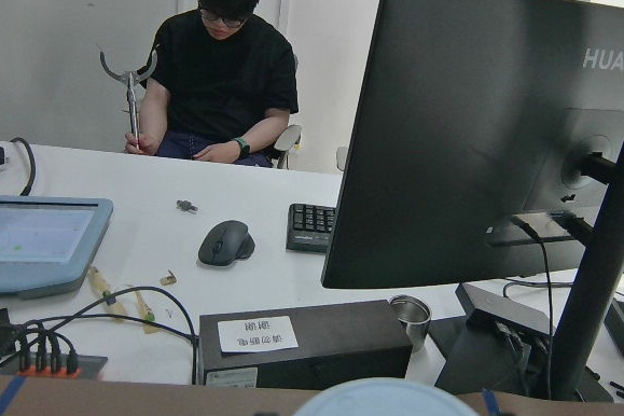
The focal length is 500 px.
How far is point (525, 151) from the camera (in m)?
0.499
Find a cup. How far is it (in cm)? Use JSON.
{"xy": [412, 313], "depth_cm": 65.6}
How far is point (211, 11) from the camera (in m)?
1.483
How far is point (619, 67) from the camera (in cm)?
49.1
